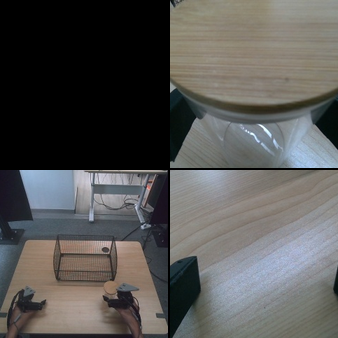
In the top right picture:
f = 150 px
**Identify the one closer to the camera: the point at (334, 126) or the point at (333, 158).
A: the point at (333, 158) B: the point at (334, 126)**
B

**the depth at the point at (182, 158)?
A: 0.135 metres B: 0.096 metres**
A

**From the camera's point of view, which is nearer: the point at (205, 149) or the point at (335, 134)?
A: the point at (205, 149) B: the point at (335, 134)**
B

**how far away is the point at (201, 124) from the camera in this shot
A: 0.089 metres B: 0.029 metres C: 0.051 metres D: 0.155 metres**
D

